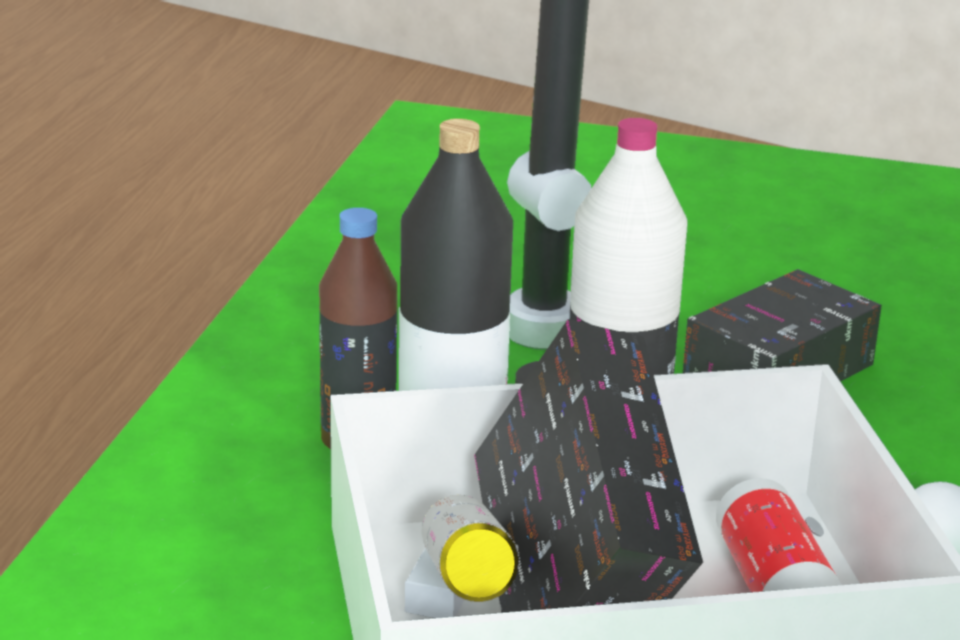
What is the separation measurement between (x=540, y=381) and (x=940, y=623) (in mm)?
323

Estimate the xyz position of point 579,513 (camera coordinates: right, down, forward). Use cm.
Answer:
(6.7, 13.0, 128.0)

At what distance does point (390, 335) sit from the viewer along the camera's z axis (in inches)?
62.30

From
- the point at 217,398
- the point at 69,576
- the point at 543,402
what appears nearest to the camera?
the point at 543,402

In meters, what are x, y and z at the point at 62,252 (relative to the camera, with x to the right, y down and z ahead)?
(-0.792, -0.128, 3.625)

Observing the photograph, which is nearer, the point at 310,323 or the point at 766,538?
the point at 766,538

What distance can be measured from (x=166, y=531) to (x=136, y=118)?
2843 millimetres

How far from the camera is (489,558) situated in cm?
126.2

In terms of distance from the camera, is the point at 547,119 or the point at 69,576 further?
the point at 547,119

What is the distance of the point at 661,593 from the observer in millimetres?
1263

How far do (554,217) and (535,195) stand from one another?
28mm

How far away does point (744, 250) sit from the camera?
78.81 inches

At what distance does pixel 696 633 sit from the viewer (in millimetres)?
1251

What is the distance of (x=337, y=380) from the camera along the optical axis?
5.214 feet

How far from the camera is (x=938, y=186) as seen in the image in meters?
2.168

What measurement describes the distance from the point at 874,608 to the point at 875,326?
1.768 ft

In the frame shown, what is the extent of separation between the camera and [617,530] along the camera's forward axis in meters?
1.230
